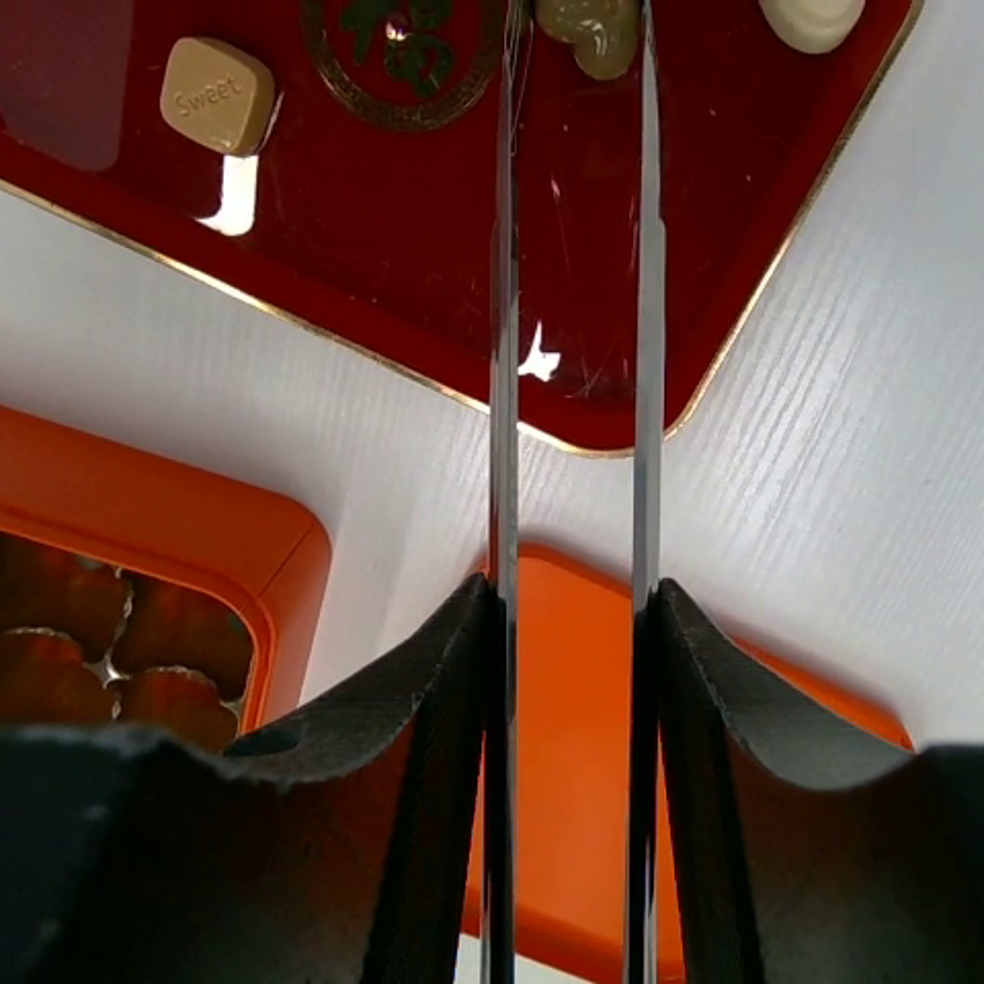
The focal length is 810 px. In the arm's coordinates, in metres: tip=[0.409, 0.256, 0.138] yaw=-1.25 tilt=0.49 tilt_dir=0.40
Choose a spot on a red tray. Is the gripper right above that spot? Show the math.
Red tray: at (341, 228)
Going straight down, the gripper lands at: (593, 418)
Gap right in the image: about -0.074 m
Gap up in the image: about 0.055 m
Image right, in the arm's axes = (cos(yaw), sin(yaw)) = (cos(-1.25), sin(-1.25)) = (0.315, -0.949)
Image up, in the arm's axes = (-sin(yaw), cos(yaw)) = (0.949, 0.315)
Move = gap right * image right + gap up * image up = -0.074 * (0.315, -0.949) + 0.055 * (0.949, 0.315) = (0.029, 0.088) m
New position = tip + move = (0.409, 0.256) + (0.029, 0.088) = (0.438, 0.344) m
Length of the move = sqrt(0.029^2 + 0.088^2) = 0.093 m
Lined up (within 0.02 m)? 0.093 >= 0.02, so no
